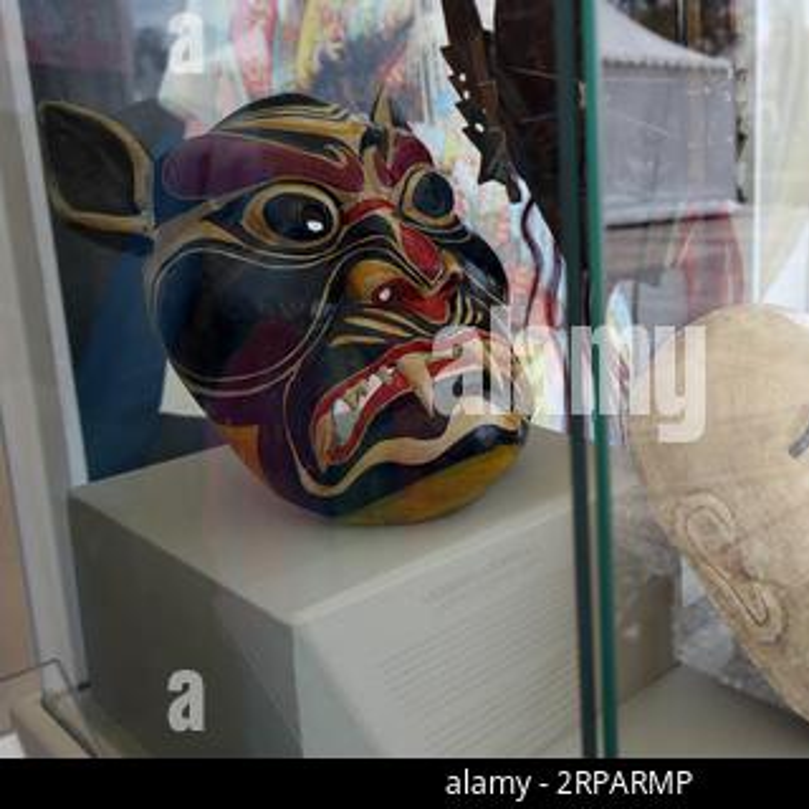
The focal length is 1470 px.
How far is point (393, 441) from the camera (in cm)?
94.6
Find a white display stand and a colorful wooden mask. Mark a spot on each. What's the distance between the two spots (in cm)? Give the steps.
White display stand: pixel (329, 618), depth ≈ 86.4 cm
Colorful wooden mask: pixel (314, 297), depth ≈ 94.9 cm
Difference across the image ≈ 19.6 cm
Depth difference = 94.9 - 86.4 = 8.5 cm
Straight-line distance = √(difference across the image² + depth difference²) = √(19.6² + 8.5²) = 21.4 cm
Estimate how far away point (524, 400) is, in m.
0.987
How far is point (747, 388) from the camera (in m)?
0.953
